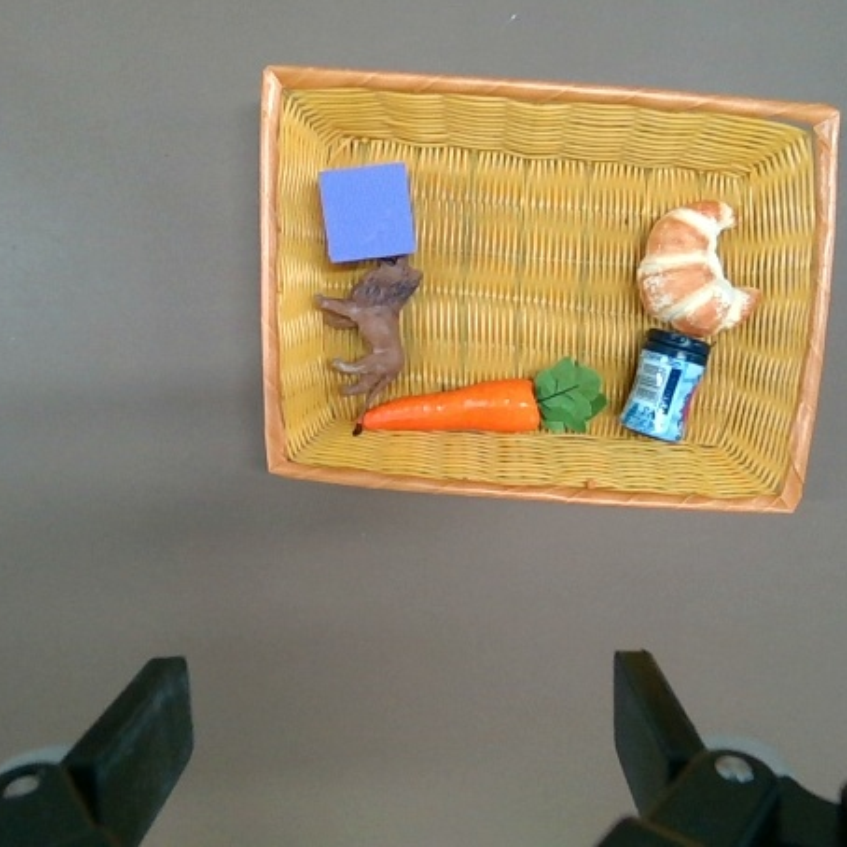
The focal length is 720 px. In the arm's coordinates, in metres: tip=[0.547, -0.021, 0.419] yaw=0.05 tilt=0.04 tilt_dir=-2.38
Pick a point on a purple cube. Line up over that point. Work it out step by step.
Purple cube: pixel (366, 198)
Spot straight below the gripper: (448, 406)
Gap right in the image ≈ -0.052 m
Gap up in the image ≈ 0.150 m
Image right, in the arm's axes = (cos(yaw), sin(yaw)) = (cos(0.05), sin(0.05)) = (0.999, 0.050)
Image up, in the arm's axes = (-sin(yaw), cos(yaw)) = (-0.050, 0.999)
Move = gap right × image right + gap up × image up = -0.052 × (0.999, 0.050) + 0.150 × (-0.050, 0.999) = (-0.059, 0.147) m
New position = tip + move = (0.547, -0.021) + (-0.059, 0.147) = (0.488, 0.126) m
Length of the move = √((-0.059)² + 0.147²) = 0.158 m
Lined up before the move (within 0.02 m)? 0.158 ≥ 0.02, so no
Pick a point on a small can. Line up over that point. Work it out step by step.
Small can: pixel (674, 361)
Spot straight below the gripper: (448, 406)
Gap right in the image ≈ 0.166 m
Gap up in the image ≈ 0.034 m
Image right, in the arm's axes = (cos(yaw), sin(yaw)) = (cos(0.05), sin(0.05)) = (0.999, 0.050)
Image up, in the arm's axes = (-sin(yaw), cos(yaw)) = (-0.050, 0.999)
Move = gap right × image right + gap up × image up = 0.166 × (0.999, 0.050) + 0.034 × (-0.050, 0.999) = (0.164, 0.042) m
New position = tip + move = (0.547, -0.021) + (0.164, 0.042) = (0.711, 0.021) m
Length of the move = √(0.164² + 0.042²) = 0.169 m
Lined up before the move (within 0.02 m)? 0.169 ≥ 0.02, so no
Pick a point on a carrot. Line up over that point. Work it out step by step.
Carrot: pixel (562, 398)
Spot straight below the gripper: (448, 406)
Gap right in the image ≈ 0.085 m
Gap up in the image ≈ 0.007 m
Image right, in the arm's axes = (cos(yaw), sin(yaw)) = (cos(0.05), sin(0.05)) = (0.999, 0.050)
Image up, in the arm's axes = (-sin(yaw), cos(yaw)) = (-0.050, 0.999)
Move = gap right × image right + gap up × image up = 0.085 × (0.999, 0.050) + 0.007 × (-0.050, 0.999) = (0.085, 0.011) m
New position = tip + move = (0.547, -0.021) + (0.085, 0.011) = (0.632, -0.010) m
Length of the move = √(0.085² + 0.011²) = 0.086 m
Lined up before the move (within 0.02 m)? 0.086 ≥ 0.02, so no
